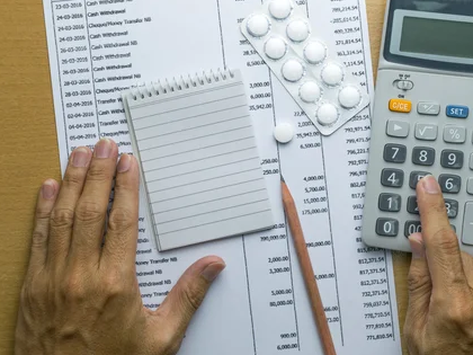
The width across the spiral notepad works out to 7.6cm.
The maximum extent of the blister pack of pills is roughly 9.3cm.
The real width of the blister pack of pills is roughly 3.8cm.
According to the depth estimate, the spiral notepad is 73.0cm from the camera.
